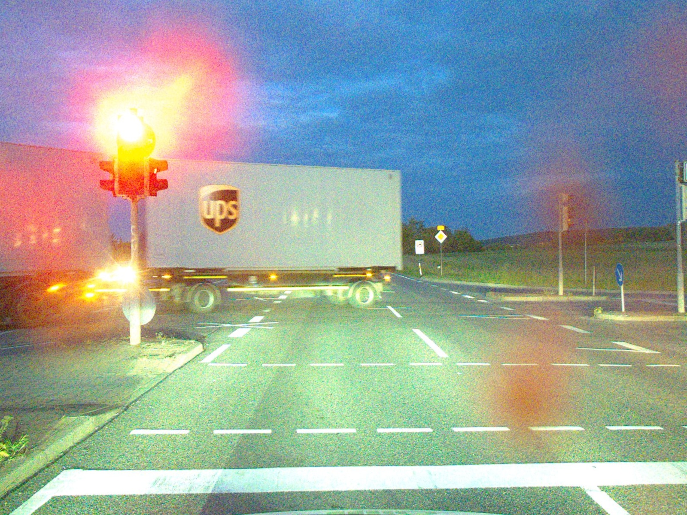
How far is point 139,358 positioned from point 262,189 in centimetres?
1028

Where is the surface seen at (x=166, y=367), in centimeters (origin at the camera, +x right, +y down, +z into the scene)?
(-235, 139, 921)

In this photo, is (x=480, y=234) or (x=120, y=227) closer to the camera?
(x=120, y=227)

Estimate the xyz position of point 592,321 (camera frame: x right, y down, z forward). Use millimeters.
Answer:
(6025, 1475, 16742)

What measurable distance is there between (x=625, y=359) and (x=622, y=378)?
1.88 metres

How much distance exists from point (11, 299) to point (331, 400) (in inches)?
418

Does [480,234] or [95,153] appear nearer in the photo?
[95,153]

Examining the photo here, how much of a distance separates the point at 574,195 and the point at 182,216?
48.6 feet

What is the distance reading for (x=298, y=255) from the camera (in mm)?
19651

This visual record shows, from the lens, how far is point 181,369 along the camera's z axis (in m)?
9.22

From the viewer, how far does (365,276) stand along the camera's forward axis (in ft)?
69.4

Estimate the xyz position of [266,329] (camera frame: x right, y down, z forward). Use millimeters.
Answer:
(-1619, 1445, 14575)

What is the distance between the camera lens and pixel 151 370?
9.01m

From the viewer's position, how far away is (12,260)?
15.2 m

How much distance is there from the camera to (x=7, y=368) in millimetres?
9083

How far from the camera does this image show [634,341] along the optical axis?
42.6 ft

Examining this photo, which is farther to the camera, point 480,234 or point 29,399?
point 480,234

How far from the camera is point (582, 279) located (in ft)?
110

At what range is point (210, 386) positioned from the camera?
8.21 metres

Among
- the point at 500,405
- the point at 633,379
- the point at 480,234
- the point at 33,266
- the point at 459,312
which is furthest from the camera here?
the point at 480,234

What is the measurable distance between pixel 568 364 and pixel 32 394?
23.2ft

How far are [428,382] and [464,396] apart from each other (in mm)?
972

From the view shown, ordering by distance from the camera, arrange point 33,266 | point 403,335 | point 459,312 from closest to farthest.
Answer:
point 403,335 < point 33,266 < point 459,312
